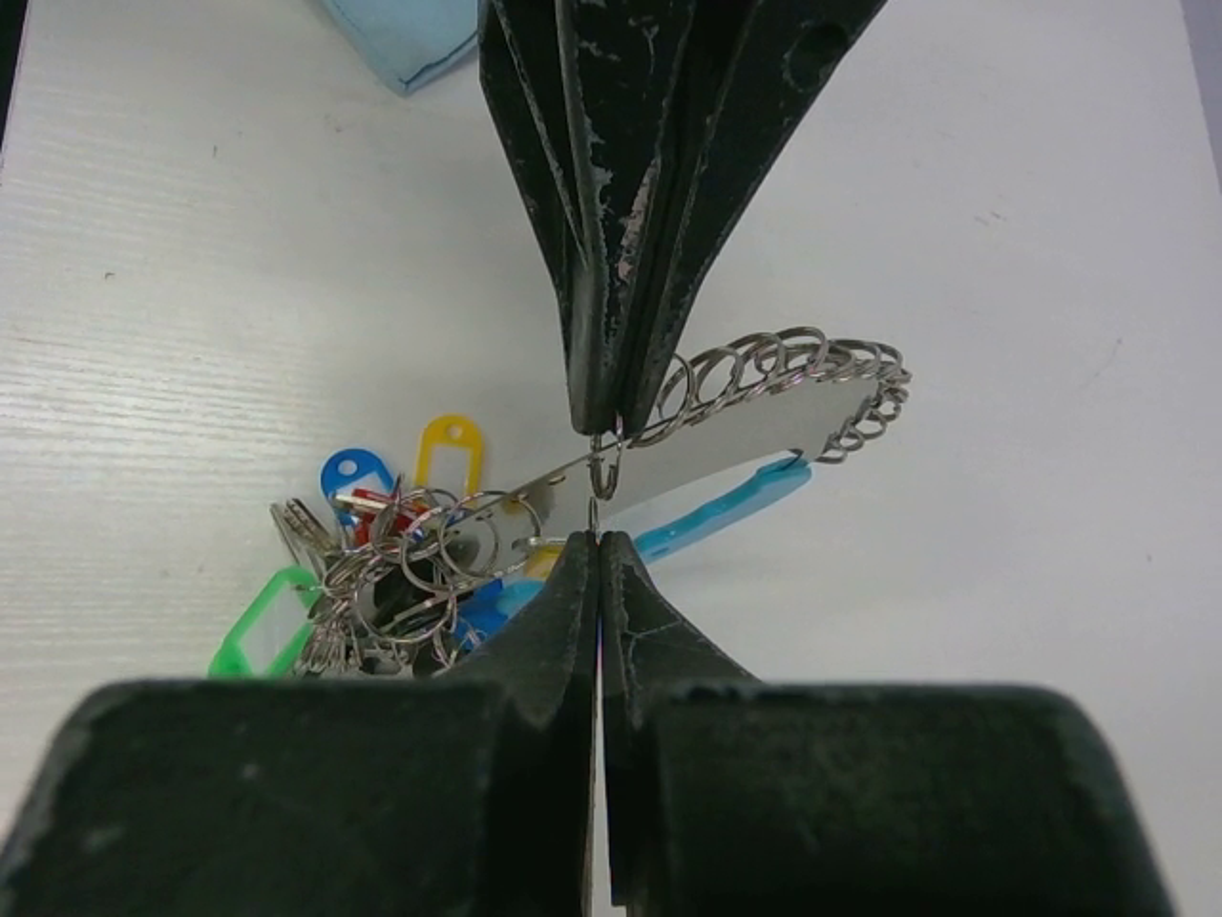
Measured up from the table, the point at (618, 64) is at 19 cm.
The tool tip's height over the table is 13 cm.
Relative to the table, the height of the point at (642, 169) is 18 cm.
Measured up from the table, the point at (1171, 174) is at 0 cm.
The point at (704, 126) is 19 cm above the table.
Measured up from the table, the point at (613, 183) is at 18 cm.
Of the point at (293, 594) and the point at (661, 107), the point at (293, 594) is lower.
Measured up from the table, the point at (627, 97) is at 19 cm.
